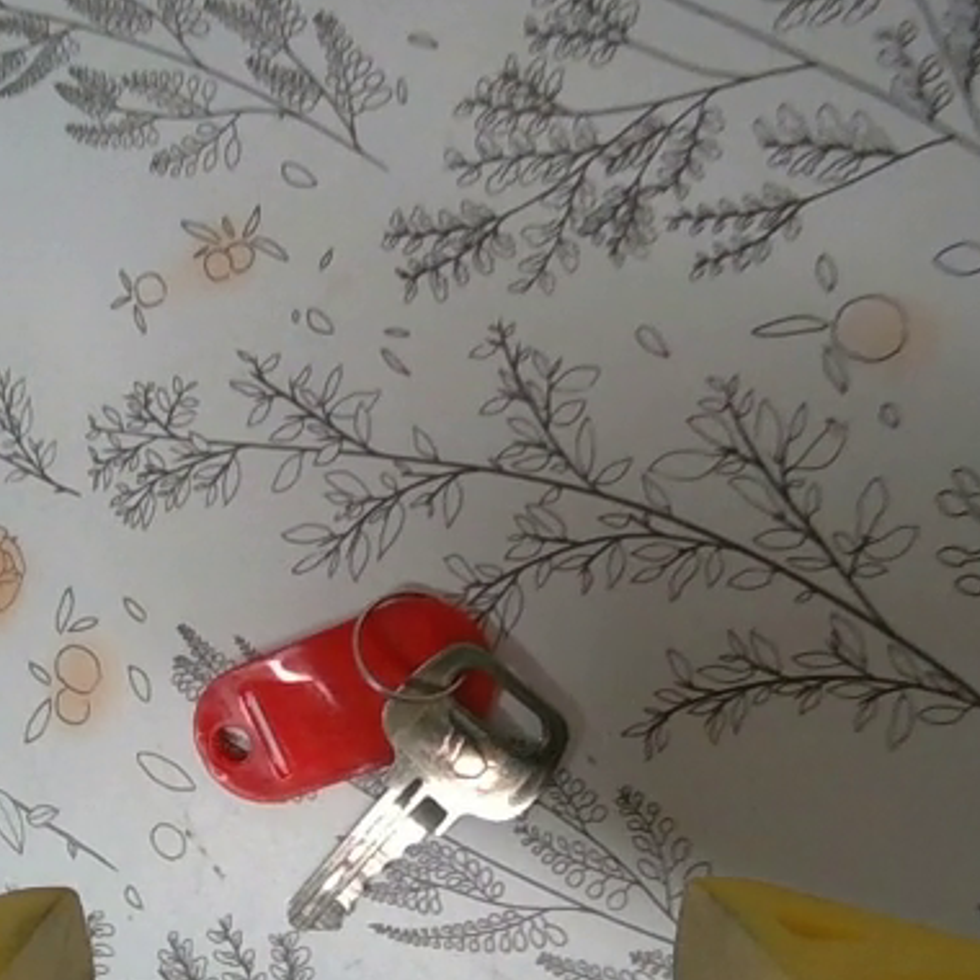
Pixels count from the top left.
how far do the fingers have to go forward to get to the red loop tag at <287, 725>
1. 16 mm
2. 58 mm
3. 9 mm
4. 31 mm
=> 2.
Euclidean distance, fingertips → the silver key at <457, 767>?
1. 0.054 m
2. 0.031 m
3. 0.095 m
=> 1.
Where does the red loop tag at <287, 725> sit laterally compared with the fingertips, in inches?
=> 0.5 in left.
